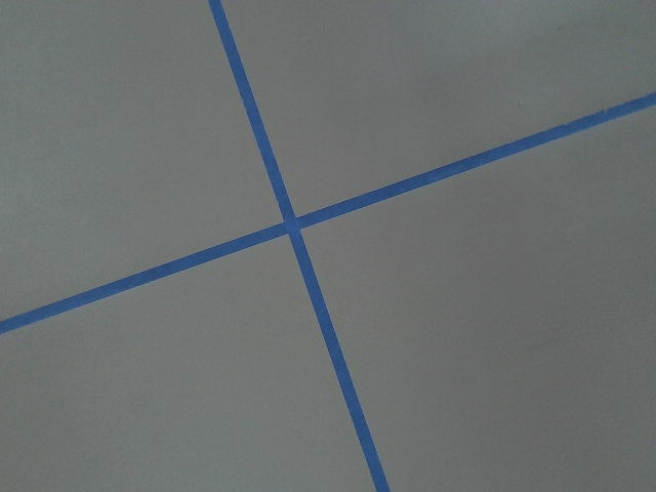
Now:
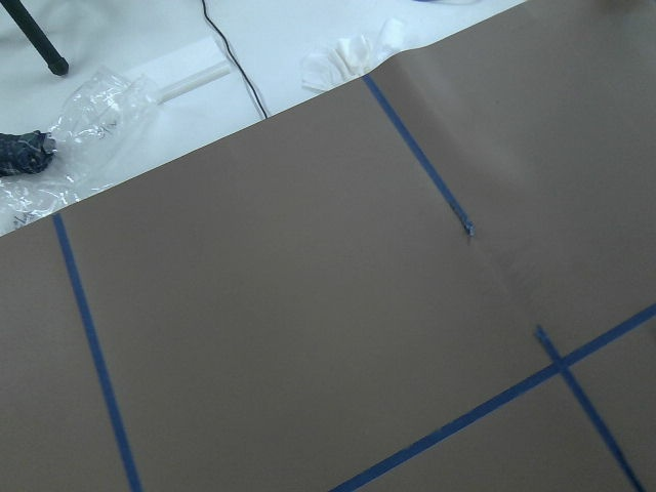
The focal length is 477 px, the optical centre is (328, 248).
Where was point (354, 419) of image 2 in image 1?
[502, 92]
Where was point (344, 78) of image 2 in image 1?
out of view
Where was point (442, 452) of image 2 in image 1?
[598, 139]
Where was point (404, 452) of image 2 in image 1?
[555, 133]
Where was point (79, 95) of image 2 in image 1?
out of view
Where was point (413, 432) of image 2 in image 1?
[569, 114]
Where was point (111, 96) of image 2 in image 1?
out of view
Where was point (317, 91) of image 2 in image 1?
out of view
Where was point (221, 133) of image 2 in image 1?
out of view
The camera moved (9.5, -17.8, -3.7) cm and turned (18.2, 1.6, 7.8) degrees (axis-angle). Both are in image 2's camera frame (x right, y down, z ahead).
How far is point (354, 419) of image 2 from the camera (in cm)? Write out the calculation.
Same point in image 1: (502, 92)
Lens distortion: small
With the camera's turn undone = (502, 92) rotated by (-18.2, -1.6, -7.8) degrees = (466, 229)
Shift in y = 229 - 419 = -190 px
Pixels from centre = 229 - 248 = -19 px
Depth = (focal length * move down - pixels from centre * move ahead) / shift = (477 * (-17.8) - (-19) * (-3.7)) / (-190) = (-8490.6 - 70.3) / (-190) = -8560.9 / (-190) = 45.1 cm
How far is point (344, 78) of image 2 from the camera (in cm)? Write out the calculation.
Same point in image 1: out of view, so can't triangulate
Depth by eye ~ 70.2 cm
